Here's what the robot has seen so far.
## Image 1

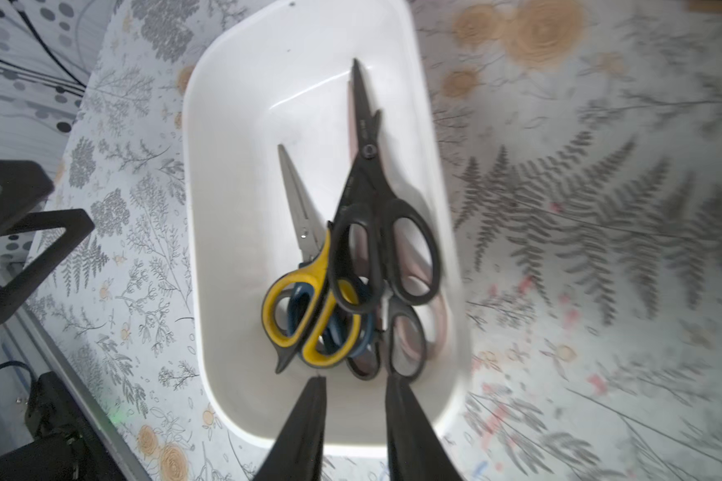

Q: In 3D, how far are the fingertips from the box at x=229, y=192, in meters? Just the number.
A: 0.170
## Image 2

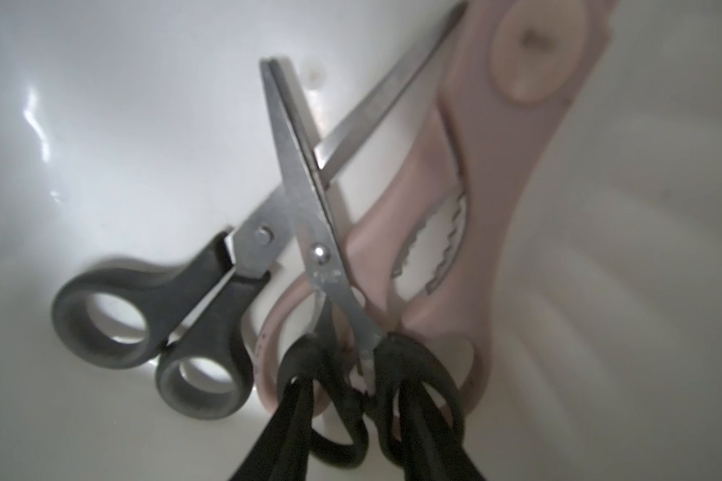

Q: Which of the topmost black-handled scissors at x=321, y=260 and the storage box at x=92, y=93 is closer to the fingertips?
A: topmost black-handled scissors
